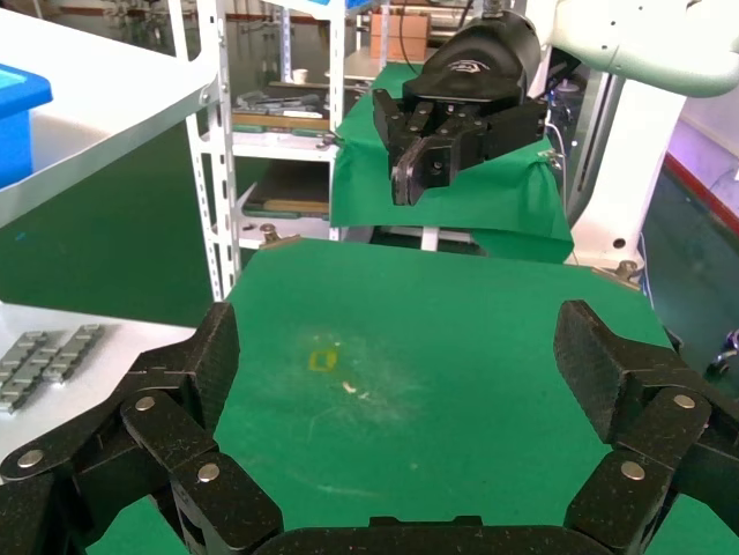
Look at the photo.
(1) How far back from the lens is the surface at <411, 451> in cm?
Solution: About 48 centimetres.
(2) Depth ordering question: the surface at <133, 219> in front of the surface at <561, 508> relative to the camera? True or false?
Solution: False.
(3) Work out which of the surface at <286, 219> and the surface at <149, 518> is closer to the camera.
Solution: The surface at <149, 518>.
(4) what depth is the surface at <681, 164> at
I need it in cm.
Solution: About 301 centimetres.
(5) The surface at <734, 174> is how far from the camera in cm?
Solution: About 257 centimetres.
